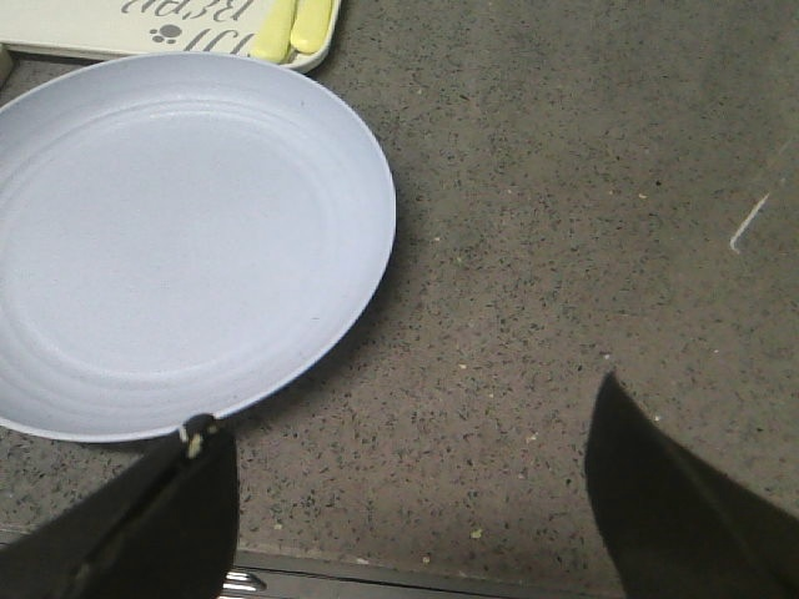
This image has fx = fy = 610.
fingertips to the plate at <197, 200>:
0.257 metres
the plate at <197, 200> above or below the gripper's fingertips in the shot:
above
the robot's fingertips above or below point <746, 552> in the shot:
above
